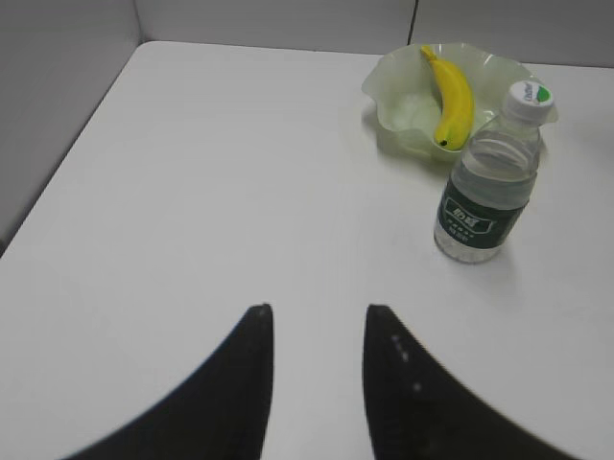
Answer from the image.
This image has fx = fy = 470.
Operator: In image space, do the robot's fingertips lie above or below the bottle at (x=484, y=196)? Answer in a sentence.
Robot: The robot's fingertips appear below the bottle at (x=484, y=196) in the shot.
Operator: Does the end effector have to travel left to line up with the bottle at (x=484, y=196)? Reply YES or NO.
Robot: NO.
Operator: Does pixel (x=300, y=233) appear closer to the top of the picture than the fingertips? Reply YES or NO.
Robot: YES.
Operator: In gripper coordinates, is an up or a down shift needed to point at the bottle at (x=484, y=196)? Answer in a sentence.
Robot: In the gripper's own frame, the vertical direction toward the bottle at (x=484, y=196) is down.
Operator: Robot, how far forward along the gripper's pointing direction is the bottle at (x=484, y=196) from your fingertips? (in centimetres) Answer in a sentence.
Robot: Along the gripper's pointing direction, the bottle at (x=484, y=196) lies ahead of the fingertips by 26.0 cm.
